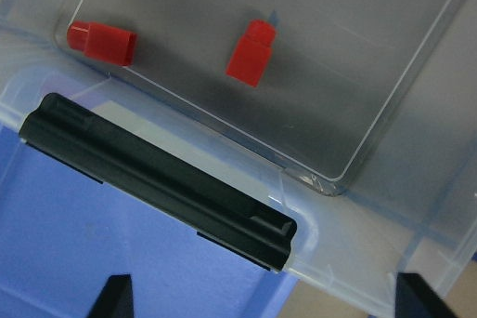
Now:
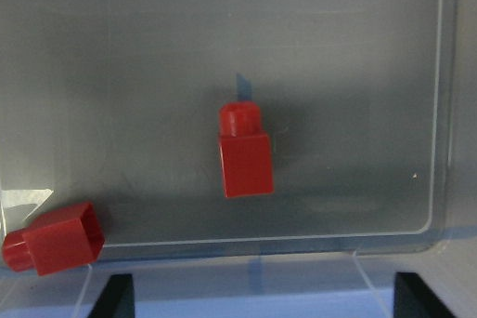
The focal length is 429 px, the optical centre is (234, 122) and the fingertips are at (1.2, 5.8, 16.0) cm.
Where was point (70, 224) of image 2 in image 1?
[122, 34]
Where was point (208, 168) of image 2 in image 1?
[221, 56]
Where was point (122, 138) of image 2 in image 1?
[180, 7]
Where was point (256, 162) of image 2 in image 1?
[255, 61]
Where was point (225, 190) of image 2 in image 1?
[228, 67]
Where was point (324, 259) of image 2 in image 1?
[260, 160]
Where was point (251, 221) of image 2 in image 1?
[228, 109]
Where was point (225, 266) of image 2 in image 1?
[196, 128]
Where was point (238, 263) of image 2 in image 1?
[205, 132]
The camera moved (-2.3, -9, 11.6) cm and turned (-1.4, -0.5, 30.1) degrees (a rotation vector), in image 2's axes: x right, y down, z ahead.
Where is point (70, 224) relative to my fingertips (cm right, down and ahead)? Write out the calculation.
In image 1: (122, 34)
Lens distortion: small
Corrected for the turn = (122, 34) rotated by (1.4, 0.5, -30.1) degrees = (94, 91)
Disparity in y = 91 - 224 = -133 px
Pixels from centre = 91 - 122 = -31 px
Depth = (focal length * move down - pixels from centre * move ahead) / disparity = (429 * (-9) - (-31) * 11.6) / (-133) = (-3861 - (-359.6)) / (-133) = -3501.4 / (-133) = 26.3 cm
Right of the camera = (x - centre x) * depth / focal length = (70 - 234) * 26.3 / 429 = -10.1 cm
Down from the camera = (y - centre y) * depth / focal length = (224 - 122) * 26.3 / 429 = 6.3 cm
From the fingertips = (right, down, depth) - fingertips = (-10.1, 6.3, 26.3) - (1.2, 5.8, 16.0) = (-11.3, 0.5, 10.3) cm
Is that point where the fingertips would close? no
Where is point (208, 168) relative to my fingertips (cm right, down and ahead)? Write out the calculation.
In image 1: (221, 56)
Lens distortion: small
Corrected for the turn = (221, 56) rotated by (1.4, 0.5, -30.1) degrees = (190, 60)
Disparity in y = 60 - 168 = -108 px
Pixels from centre = 60 - 122 = -62 px
Depth = (focal length * move down - pixels from centre * move ahead) / disparity = (429 * (-9) - (-62) * 11.6) / (-108) = (-3861 - (-719.2)) / (-108) = -3141.8 / (-108) = 29.1 cm
Right of the camera = (x - centre x) * depth / focal length = (208 - 234) * 29.1 / 429 = -1.8 cm
Down from the camera = (y - centre y) * depth / focal length = (168 - 122) * 29.1 / 429 = 3.1 cm
From the fingertips = (right, down, depth) - fingertips = (-1.8, 3.1, 29.1) - (1.2, 5.8, 16.0) = (-3.0, -2.7, 13.1) cm
Is that point where the fingertips would close? no
